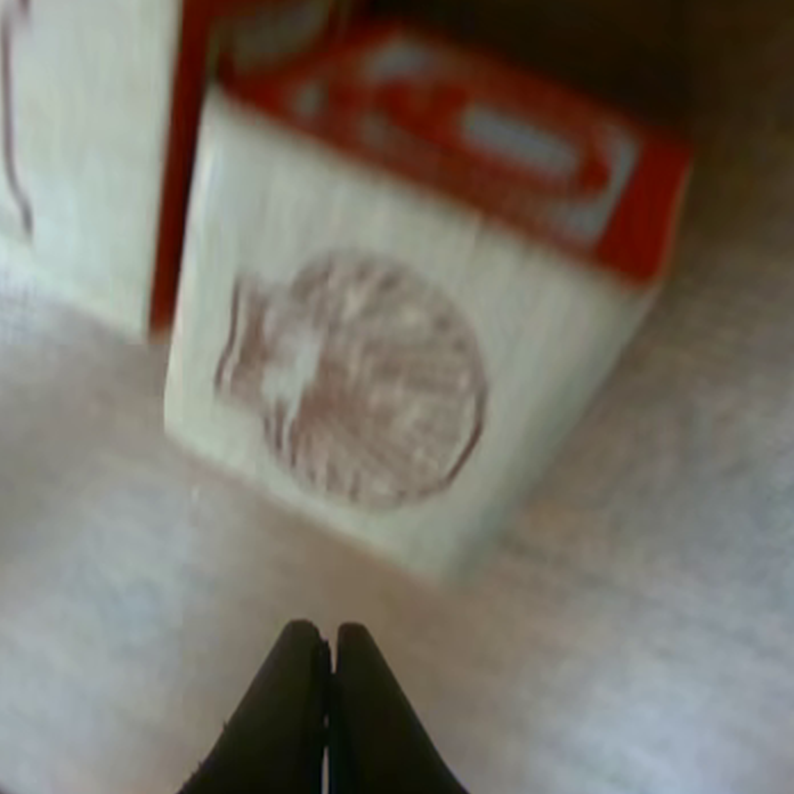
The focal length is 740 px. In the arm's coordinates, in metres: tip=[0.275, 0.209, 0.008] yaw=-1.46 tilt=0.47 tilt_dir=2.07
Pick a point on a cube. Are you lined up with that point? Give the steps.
Cube: at (432, 222)
Where the gripper would land: (375, 561)
Error right in the image ≈ 0.012 m
Error up in the image ≈ 0.066 m
Image right, in the arm's axes = (cos(yaw), sin(yaw)) = (cos(-1.46), sin(-1.46)) = (0.111, -0.994)
Image up, in the arm's axes = (-sin(yaw), cos(yaw)) = (0.994, 0.111)
Move = error right × image right + error up × image up = 0.012 × (0.111, -0.994) + 0.066 × (0.994, 0.111) = (0.067, -0.005) m
Goal = tip + move = (0.275, 0.209) + (0.067, -0.005) = (0.342, 0.204) m
Length of the move = √(0.067² + (-0.005)²) = 0.067 m
Lined up (within 0.02 m)? 0.067 ≥ 0.02, so no
